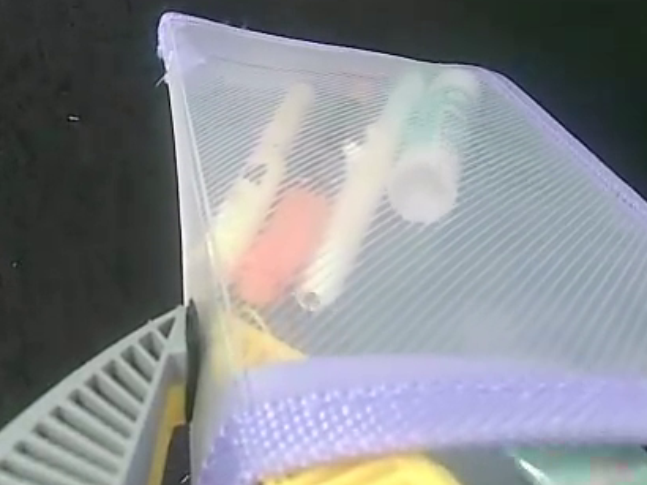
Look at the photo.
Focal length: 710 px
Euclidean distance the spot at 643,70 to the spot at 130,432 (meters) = 0.350
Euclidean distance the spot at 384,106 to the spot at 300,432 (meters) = 0.216
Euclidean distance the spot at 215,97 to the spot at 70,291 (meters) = 0.100
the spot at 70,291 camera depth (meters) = 0.290
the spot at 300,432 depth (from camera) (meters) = 0.098
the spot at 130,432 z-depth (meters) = 0.103
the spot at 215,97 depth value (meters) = 0.277
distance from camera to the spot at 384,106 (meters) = 0.295
